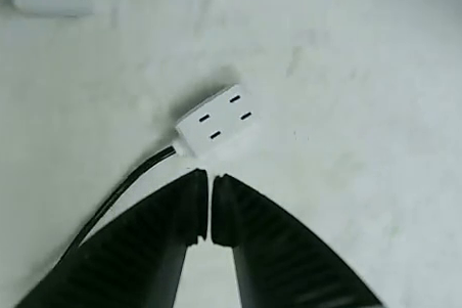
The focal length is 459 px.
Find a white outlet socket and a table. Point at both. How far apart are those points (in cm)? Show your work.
White outlet socket: pixel (218, 124), depth ≈ 28.4 cm
Table: pixel (389, 87), depth ≈ 29.3 cm
Offset in the image plane ≈ 11.1 cm
Depth offset = 29.3 − 28.4 = 0.9 cm
Straight-line distance = √(offset in the image plane² + depth offset²) = √(11.1² + 0.9²) = 11.1 cm
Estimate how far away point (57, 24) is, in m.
0.28
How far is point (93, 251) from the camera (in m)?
0.10
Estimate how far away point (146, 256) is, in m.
0.10
